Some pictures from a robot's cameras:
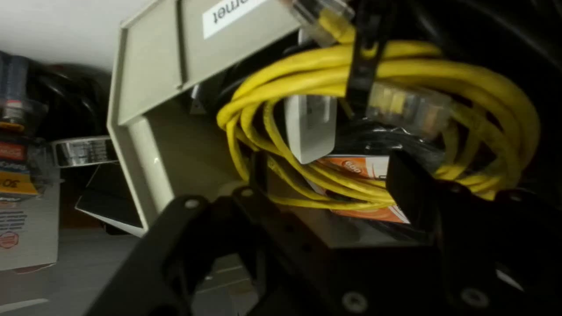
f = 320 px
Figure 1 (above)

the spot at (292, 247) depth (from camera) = 85 mm
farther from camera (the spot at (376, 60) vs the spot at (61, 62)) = the spot at (61, 62)
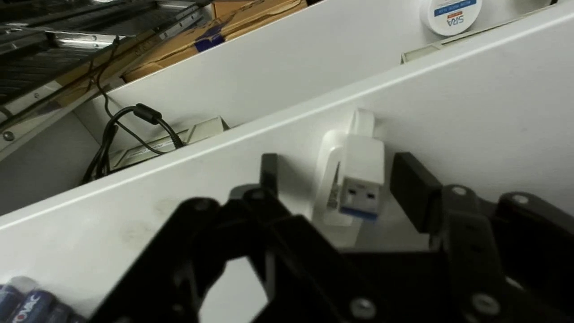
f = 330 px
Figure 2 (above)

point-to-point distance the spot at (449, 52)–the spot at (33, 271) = 258 mm
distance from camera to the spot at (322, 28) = 438 mm
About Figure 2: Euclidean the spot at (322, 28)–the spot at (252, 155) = 332 mm
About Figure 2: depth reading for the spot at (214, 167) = 167 mm
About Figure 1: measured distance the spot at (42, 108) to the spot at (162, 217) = 199 mm
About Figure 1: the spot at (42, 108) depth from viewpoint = 238 mm
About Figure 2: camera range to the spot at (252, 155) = 164 mm
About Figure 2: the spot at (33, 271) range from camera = 198 mm
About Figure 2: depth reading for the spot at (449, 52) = 148 mm
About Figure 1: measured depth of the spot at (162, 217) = 105 mm
